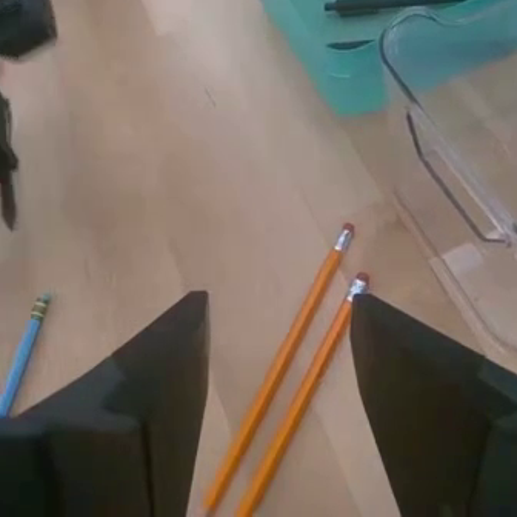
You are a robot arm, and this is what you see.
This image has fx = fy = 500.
1. Compared with panning right, does panning the camera left carry less or more chance of the light-blue pencil seen at (22, 354) blocking the middle of the view?
more
2. Scanning the photo from right to left, which object comes up first: the light-blue pencil seen at (22, 354) or the orange pencil seen at (330, 265)?
the orange pencil
